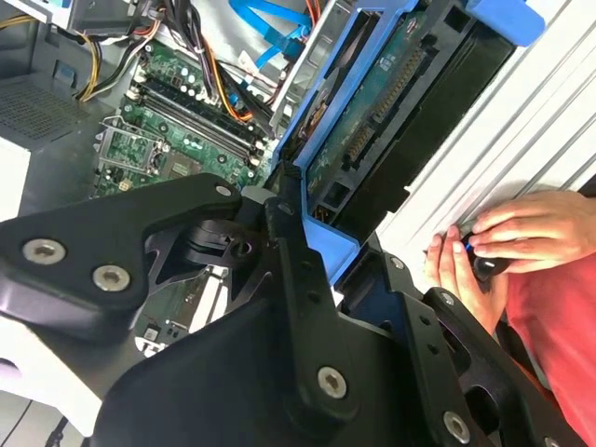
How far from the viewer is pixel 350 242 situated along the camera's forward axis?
0.407 feet

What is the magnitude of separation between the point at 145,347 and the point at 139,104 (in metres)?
0.260

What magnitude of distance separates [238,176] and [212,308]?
173 mm

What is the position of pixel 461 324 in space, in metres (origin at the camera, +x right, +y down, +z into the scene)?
(0.049, 0.030, 0.109)

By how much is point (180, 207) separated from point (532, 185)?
0.499 m

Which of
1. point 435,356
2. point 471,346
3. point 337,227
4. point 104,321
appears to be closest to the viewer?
point 104,321

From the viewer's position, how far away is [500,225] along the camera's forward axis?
438mm

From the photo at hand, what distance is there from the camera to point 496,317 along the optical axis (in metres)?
0.513

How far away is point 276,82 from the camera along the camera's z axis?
35.5 cm

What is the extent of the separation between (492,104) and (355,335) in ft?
1.396

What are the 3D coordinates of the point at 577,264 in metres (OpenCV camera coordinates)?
(0.441, 0.066, 0.571)

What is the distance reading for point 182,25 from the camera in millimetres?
318

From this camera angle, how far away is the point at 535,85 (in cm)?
40.8

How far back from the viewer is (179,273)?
10.3 cm

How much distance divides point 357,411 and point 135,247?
0.169ft

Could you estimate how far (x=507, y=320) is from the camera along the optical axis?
780 mm

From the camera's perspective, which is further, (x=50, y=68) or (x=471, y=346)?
(x=50, y=68)

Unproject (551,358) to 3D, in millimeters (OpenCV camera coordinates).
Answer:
(431, 232, 616)

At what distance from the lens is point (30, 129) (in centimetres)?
32.0

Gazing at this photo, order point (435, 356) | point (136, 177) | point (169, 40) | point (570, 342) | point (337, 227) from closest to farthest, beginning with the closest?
point (435, 356) < point (337, 227) < point (169, 40) < point (136, 177) < point (570, 342)

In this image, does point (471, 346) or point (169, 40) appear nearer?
point (471, 346)

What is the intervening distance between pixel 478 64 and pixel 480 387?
8.7cm

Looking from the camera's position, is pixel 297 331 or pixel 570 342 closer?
pixel 297 331
